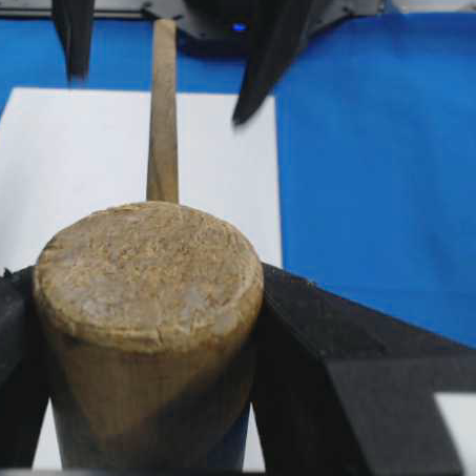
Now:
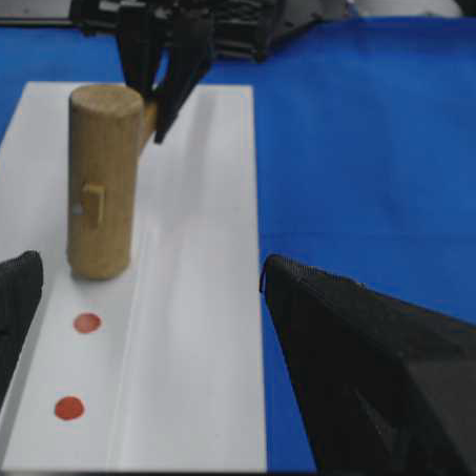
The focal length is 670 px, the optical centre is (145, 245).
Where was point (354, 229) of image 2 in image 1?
[399, 279]
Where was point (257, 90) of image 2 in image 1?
[280, 99]
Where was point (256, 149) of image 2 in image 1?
[281, 174]
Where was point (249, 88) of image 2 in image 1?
[272, 100]
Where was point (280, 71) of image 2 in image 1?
[305, 76]
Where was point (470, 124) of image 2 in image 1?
out of view
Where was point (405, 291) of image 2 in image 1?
hidden
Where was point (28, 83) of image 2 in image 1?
[14, 89]
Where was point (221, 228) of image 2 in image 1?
hidden
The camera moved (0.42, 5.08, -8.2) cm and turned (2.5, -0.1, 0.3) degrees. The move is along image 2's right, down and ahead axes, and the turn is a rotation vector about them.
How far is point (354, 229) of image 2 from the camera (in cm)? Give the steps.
Match in image 1: (399, 279)
Lens distortion: small
Without the rotation = (399, 279) rotated by (-2.5, 0.1, -0.3) degrees = (401, 307)
Parallax in y = 307 - 229 = 78 px
Pixels from centre = 307 - 245 = 62 px
Depth = (focal length × move down - pixels from centre × move ahead) / parallax = (670 × 5.08 - 62 × (-8.2)) / 78 = (3403.6 - (-508.4)) / 78 = 3912 / 78 = 50.2 cm
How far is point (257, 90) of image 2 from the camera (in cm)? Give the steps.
Match in image 1: (280, 99)
Lens distortion: small
Without the rotation = (280, 99) rotated by (-2.5, 0.1, -0.3) degrees = (279, 129)
Parallax in y = 129 - 90 = 39 px
Pixels from centre = 129 - 245 = -116 px
Depth = (focal length × move down - pixels from centre × move ahead) / parallax = (670 × 5.08 - (-116) × (-8.2)) / 39 = (3403.6 - 951.2) / 39 = 2452.4 / 39 = 62.9 cm
